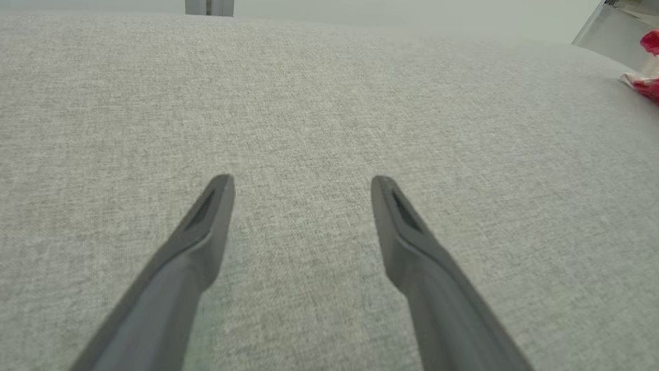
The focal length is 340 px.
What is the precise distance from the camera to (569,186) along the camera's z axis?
0.190 metres

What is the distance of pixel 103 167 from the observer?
122mm

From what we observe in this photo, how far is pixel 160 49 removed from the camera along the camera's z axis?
19.2 cm

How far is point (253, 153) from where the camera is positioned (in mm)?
147

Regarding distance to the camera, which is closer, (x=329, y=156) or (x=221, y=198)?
(x=221, y=198)

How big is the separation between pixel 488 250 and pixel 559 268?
0.102 feet

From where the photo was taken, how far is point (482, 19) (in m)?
0.773

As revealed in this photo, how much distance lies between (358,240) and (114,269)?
0.273 ft

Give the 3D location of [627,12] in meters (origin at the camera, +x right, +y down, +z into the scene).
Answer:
(2.832, -1.634, 3.289)

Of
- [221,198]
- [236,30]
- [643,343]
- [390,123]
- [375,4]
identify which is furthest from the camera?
[375,4]

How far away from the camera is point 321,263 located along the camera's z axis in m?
0.120

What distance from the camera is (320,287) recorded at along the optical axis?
114 mm

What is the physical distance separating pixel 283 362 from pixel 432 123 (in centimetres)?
15.1

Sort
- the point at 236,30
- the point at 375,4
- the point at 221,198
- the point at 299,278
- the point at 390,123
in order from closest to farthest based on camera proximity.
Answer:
the point at 221,198, the point at 299,278, the point at 390,123, the point at 236,30, the point at 375,4

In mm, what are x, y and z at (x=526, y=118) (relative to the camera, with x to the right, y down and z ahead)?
(128, -44, 232)

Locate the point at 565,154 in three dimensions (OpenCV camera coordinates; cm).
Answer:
(13.9, -1.9, 21.2)

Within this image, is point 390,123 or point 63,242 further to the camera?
point 390,123

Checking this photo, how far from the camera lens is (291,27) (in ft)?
0.864

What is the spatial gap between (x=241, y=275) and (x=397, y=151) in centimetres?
10.0

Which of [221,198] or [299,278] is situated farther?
[299,278]

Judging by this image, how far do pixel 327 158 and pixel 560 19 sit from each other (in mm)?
1017

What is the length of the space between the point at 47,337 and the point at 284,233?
0.247 ft

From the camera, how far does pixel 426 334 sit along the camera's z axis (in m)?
0.071
